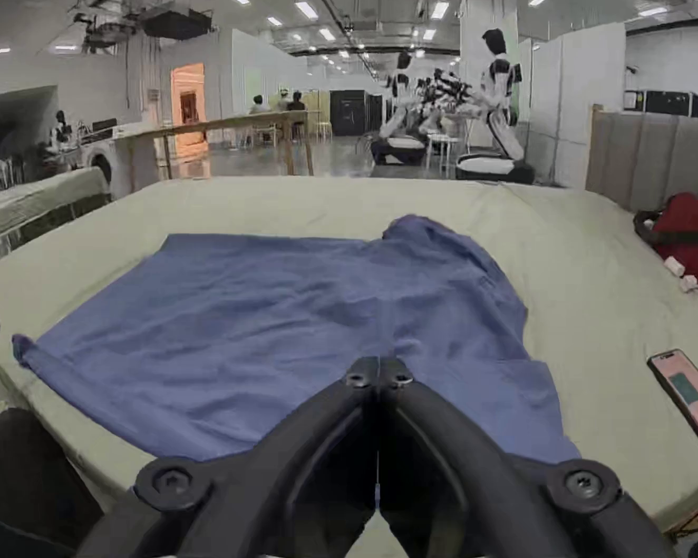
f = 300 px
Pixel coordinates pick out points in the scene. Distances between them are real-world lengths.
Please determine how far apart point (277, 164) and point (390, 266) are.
Approx. 4.67 m

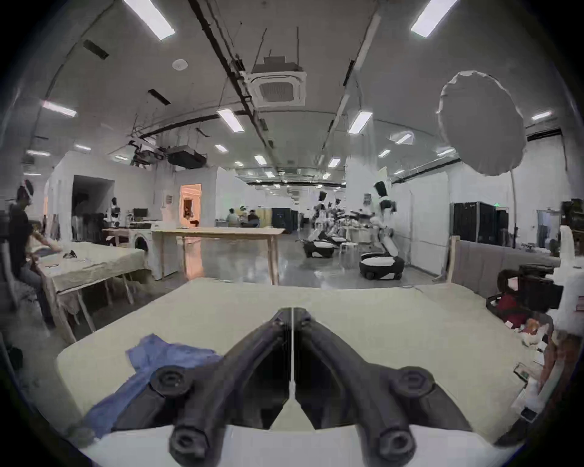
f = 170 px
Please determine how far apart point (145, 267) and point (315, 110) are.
Approx. 6.74 m

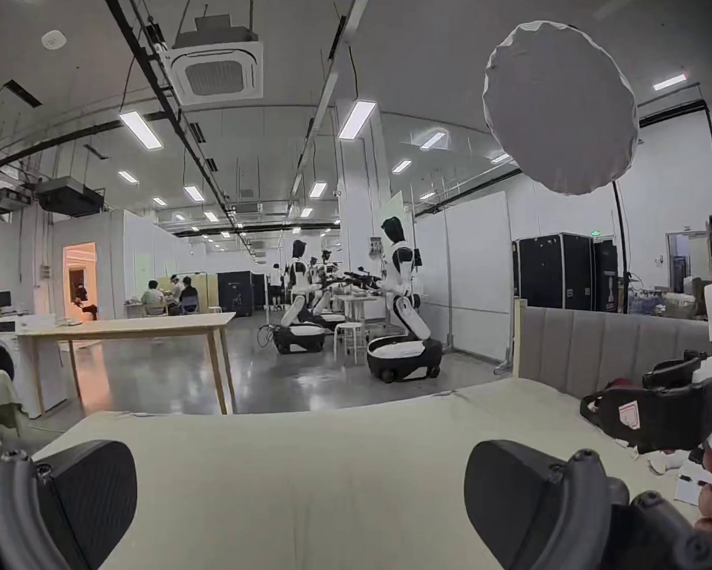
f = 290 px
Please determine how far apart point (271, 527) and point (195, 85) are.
Approx. 3.67 m

